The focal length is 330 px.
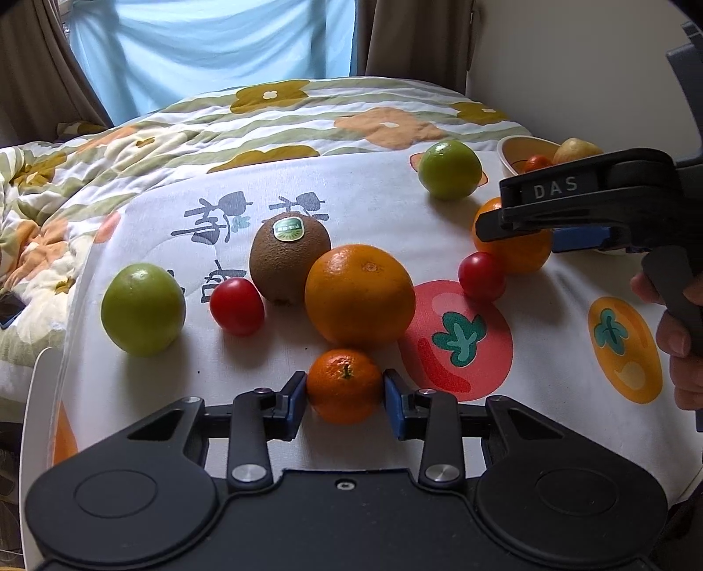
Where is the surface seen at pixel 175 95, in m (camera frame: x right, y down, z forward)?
(-0.786, -0.962, 1.128)

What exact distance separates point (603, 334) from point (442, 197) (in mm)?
178

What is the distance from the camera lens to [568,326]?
19.6 centimetres

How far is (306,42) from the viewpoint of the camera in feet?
3.742

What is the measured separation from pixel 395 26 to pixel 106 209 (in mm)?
1311

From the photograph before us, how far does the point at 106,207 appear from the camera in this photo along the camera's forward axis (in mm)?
610

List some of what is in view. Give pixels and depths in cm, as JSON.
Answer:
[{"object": "kiwi", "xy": [289, 257], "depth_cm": 18.2}, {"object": "small mandarin", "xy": [345, 384], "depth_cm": 13.3}, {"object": "white printed cloth", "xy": [549, 334], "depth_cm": 19.2}]

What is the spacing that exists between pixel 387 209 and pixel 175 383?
20.6 centimetres

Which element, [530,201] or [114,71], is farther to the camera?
[114,71]

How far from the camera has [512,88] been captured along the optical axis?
971 millimetres

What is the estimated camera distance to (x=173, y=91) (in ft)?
3.635

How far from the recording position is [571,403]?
16.1 cm

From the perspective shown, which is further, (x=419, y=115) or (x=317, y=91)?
(x=317, y=91)

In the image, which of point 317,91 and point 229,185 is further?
point 317,91

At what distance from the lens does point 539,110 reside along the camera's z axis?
0.897m

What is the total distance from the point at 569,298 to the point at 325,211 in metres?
0.208

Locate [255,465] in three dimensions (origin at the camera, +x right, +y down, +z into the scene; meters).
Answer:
(-0.020, 0.036, 0.065)

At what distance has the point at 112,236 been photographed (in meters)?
0.240
